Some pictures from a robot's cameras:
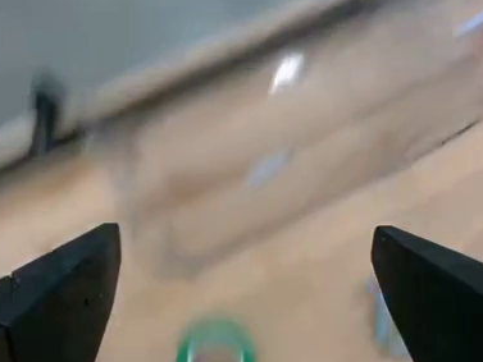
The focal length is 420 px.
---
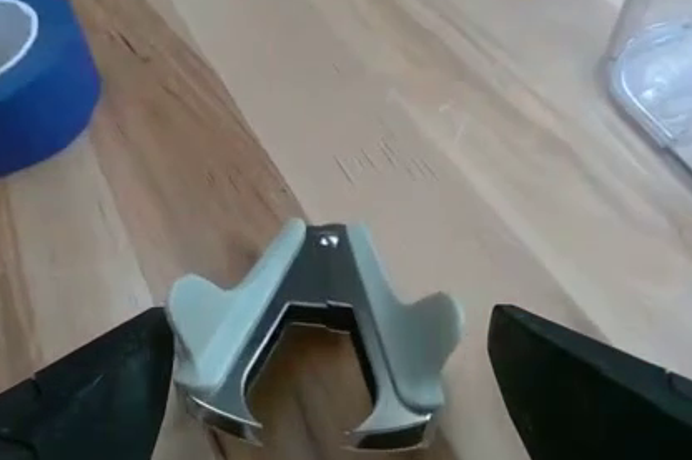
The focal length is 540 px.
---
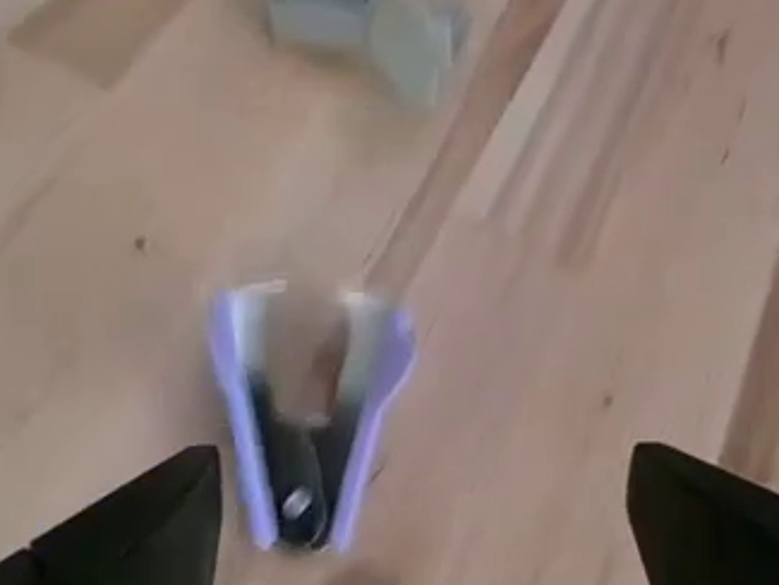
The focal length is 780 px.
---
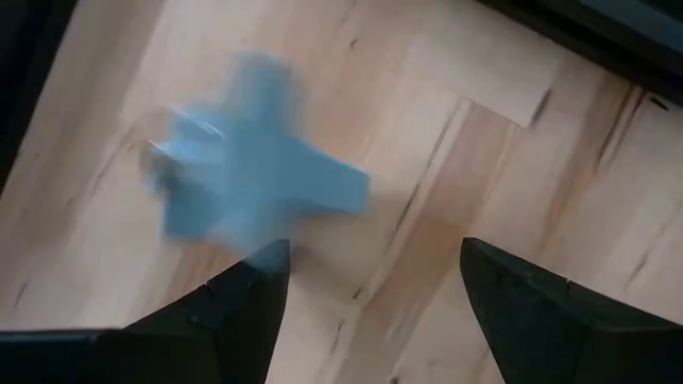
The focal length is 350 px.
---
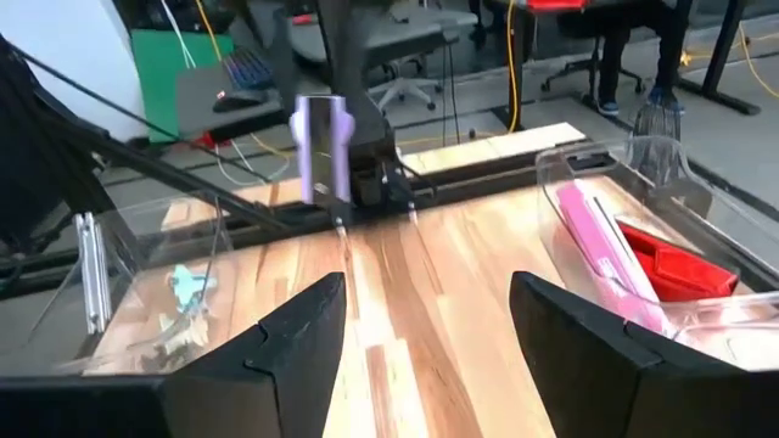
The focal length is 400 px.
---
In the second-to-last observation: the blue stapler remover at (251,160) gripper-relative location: 4 cm left, 3 cm up and 1 cm forward
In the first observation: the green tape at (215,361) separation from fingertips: 26 cm
